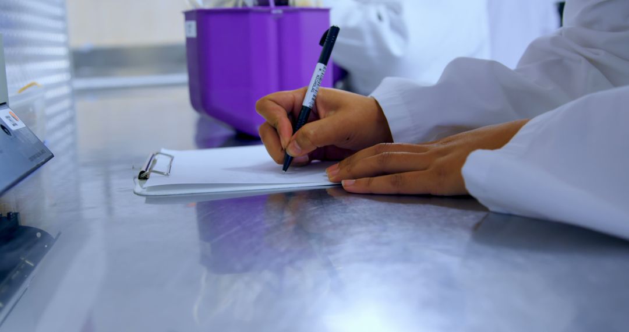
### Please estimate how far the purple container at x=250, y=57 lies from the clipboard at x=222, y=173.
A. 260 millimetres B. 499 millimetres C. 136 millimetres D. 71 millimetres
A.

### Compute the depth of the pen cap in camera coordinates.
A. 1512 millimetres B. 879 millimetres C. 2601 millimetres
B.

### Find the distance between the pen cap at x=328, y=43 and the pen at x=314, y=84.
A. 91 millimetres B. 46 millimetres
B.

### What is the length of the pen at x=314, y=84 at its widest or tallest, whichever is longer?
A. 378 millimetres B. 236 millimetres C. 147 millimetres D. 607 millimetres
C.

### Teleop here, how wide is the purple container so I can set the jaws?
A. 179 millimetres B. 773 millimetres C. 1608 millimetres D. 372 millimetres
A.

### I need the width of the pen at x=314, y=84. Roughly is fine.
9 millimetres.

